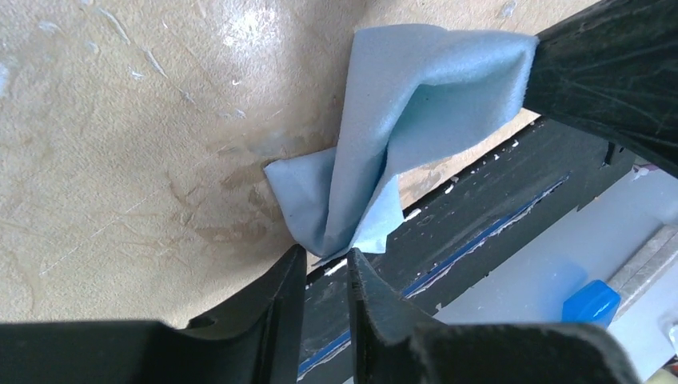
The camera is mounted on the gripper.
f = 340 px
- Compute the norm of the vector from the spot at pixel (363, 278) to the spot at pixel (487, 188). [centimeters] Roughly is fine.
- 13 cm
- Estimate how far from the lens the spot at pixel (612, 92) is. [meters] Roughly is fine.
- 0.07 m
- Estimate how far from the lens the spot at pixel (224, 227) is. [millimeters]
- 126 mm
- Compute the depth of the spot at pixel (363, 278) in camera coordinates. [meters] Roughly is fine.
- 0.10 m
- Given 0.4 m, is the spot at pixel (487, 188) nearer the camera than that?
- yes
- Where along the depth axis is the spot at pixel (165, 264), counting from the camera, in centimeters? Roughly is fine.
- 12 cm
